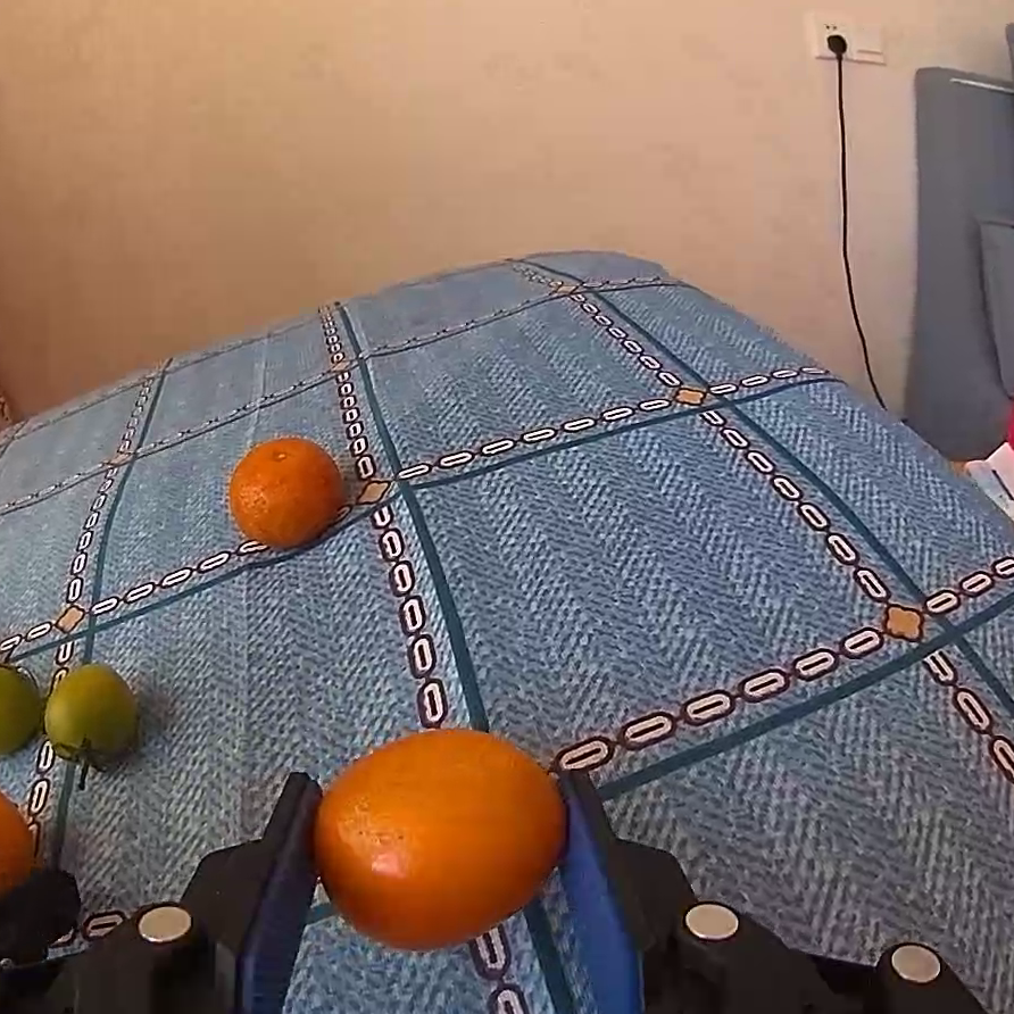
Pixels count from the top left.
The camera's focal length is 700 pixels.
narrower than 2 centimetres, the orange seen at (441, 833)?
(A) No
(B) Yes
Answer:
A
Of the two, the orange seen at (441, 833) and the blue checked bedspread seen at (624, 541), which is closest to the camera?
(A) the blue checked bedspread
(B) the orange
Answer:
B
